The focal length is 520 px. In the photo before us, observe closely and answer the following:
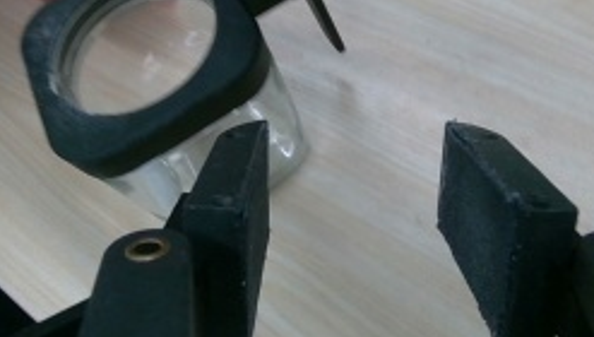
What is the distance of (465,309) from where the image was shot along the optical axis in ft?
0.634

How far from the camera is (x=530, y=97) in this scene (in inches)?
8.59

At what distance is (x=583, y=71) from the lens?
0.714ft

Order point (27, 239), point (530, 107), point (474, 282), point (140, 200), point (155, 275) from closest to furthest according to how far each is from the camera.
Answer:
point (155, 275)
point (474, 282)
point (140, 200)
point (530, 107)
point (27, 239)

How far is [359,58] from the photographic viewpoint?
24.4cm

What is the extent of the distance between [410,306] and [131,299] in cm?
15.3

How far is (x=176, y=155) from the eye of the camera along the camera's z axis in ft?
0.551

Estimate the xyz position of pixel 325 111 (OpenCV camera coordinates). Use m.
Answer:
(0.013, -0.026, 0.237)

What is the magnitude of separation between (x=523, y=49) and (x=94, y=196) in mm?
206

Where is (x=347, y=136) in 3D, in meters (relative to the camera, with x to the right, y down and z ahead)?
(0.022, -0.015, 0.230)

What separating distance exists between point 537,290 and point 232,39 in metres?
0.115

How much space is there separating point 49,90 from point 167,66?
0.342ft

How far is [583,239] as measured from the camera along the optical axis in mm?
71

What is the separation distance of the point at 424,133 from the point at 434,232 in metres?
0.043

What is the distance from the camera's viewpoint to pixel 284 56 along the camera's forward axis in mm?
253

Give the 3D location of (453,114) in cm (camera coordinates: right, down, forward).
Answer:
(6.8, -2.4, 22.3)

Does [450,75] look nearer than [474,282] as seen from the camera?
No

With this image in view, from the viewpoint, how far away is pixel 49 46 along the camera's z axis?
17.5cm

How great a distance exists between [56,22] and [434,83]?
0.154m

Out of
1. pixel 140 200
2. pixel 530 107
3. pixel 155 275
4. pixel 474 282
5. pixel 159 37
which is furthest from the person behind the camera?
pixel 159 37

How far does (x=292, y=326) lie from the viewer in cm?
20.5

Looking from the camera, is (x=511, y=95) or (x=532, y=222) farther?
(x=511, y=95)

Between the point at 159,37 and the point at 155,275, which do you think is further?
the point at 159,37
